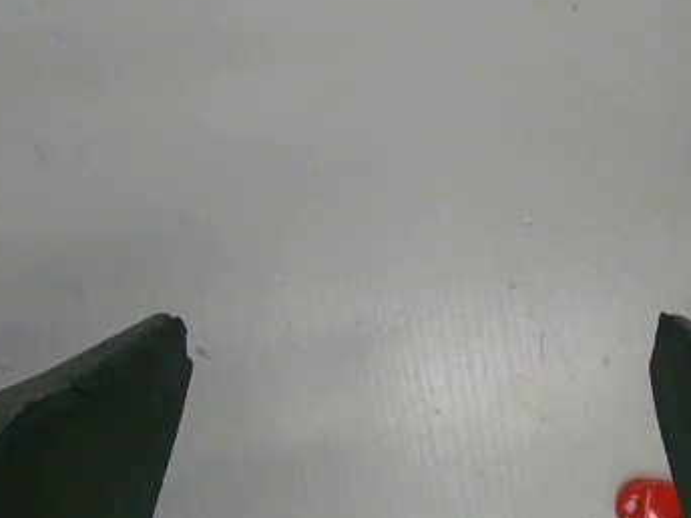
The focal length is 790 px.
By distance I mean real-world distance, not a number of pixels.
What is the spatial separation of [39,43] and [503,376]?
0.693ft

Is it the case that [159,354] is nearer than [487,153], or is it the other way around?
[159,354]

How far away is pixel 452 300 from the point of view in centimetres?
30.3

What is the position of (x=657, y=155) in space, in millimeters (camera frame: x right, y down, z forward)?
(133, -44, 324)

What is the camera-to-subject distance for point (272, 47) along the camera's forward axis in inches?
11.99

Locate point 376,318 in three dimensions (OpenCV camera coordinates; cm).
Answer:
(1.2, 2.2, 29.8)

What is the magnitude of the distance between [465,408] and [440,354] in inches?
0.88

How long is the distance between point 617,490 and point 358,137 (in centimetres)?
17.2

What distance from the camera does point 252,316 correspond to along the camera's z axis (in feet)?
0.954

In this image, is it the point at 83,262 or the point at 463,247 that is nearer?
the point at 83,262

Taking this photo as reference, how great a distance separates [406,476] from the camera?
291mm

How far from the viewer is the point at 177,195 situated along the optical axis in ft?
0.959

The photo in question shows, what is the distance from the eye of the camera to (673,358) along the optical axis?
13.0 centimetres

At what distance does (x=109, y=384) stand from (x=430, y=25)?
0.240 meters

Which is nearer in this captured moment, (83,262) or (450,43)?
(83,262)

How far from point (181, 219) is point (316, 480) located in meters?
0.106

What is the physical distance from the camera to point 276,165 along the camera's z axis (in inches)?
11.77

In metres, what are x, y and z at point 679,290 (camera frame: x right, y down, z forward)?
(0.140, 0.013, 0.318)

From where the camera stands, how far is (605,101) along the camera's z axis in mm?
323

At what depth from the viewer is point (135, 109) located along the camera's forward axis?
294 mm

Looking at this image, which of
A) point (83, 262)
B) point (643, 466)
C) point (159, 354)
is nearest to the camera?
point (159, 354)

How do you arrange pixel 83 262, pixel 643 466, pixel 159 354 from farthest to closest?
pixel 643 466 > pixel 83 262 > pixel 159 354

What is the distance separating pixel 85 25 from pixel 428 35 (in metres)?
0.130
